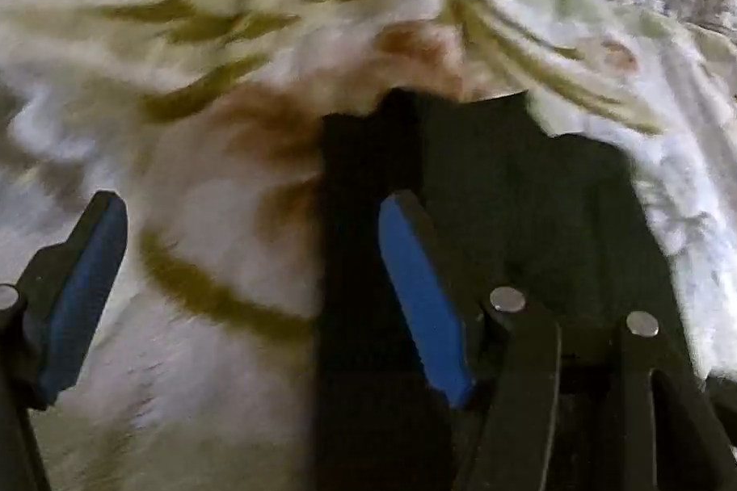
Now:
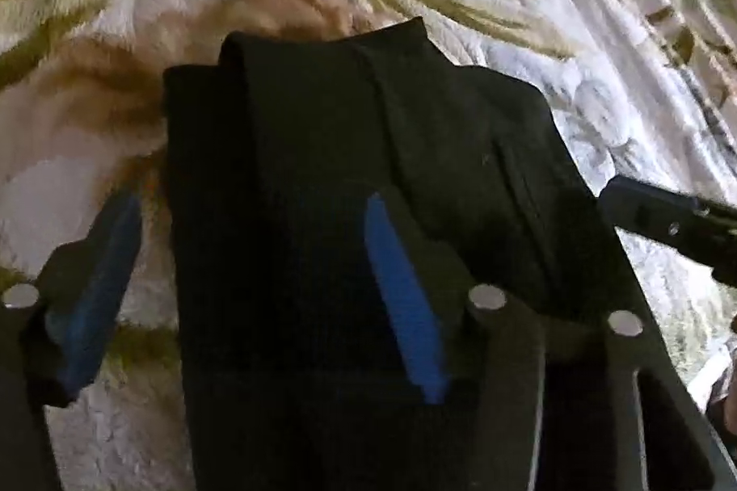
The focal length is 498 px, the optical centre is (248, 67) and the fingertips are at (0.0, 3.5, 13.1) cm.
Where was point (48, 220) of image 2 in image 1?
[218, 226]
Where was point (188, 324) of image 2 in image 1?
[328, 313]
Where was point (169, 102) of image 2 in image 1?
[324, 142]
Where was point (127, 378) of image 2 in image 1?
[267, 350]
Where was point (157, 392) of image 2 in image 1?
[291, 363]
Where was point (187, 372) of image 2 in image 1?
[318, 348]
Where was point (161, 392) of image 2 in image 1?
[294, 363]
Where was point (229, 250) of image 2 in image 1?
[364, 260]
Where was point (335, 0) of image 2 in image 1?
[460, 70]
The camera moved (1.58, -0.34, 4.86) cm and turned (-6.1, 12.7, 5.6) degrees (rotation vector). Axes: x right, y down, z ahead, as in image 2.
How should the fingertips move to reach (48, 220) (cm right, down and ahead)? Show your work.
Match in image 1: (218, 226)
Lens distortion: too large to triangulate
Depth by eye ≈ 15.4 cm
Right of the camera ≈ -6.8 cm
Down from the camera ≈ 5.2 cm
Offset = (right, down, depth) − fingertips = (-6.8, 5.2, 15.4) − (0.0, 3.5, 13.1) = (-6.8, 1.7, 2.3) cm
Between the fingers? no
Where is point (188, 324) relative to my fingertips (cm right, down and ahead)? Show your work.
Match in image 1: (328, 313)
Lens distortion: noticeable, but triangulation still works here
Corrected for the turn = (328, 313) rotated by (6.1, -12.7, -5.6) degrees = (236, 244)
Parallax in y = 244 − 324 = -80 px
Pixels from centre = 244 − 67 = 177 px
Depth = (focal length × move down − pixels from centre × move ahead) / parallax = (498 × (-0.34) − 177 × 4.86) / (-80) = (-169.32 − 860.22) / (-80) = -1029.54 / (-80) = 12.9 cm
Right of the camera ≈ -1.7 cm
Down from the camera ≈ 7.4 cm
Offset = (right, down, depth) − fingertips = (-1.7, 7.4, 12.9) − (0.0, 3.5, 13.1) = (-1.7, 3.9, -0.2) cm
Between the fingers? no
